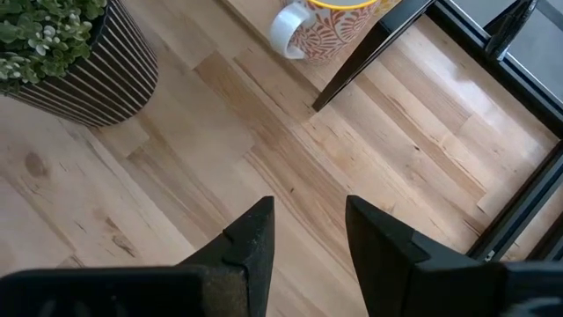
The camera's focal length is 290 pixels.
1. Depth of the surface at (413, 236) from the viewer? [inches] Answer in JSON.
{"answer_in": 2.8}
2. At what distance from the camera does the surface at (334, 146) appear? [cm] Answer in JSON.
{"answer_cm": 33.7}
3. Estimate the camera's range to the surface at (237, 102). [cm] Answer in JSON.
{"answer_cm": 33.7}
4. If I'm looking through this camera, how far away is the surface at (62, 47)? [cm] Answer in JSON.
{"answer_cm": 18.1}
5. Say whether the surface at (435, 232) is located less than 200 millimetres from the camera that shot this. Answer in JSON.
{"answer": false}
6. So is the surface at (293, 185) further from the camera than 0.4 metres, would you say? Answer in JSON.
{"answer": false}
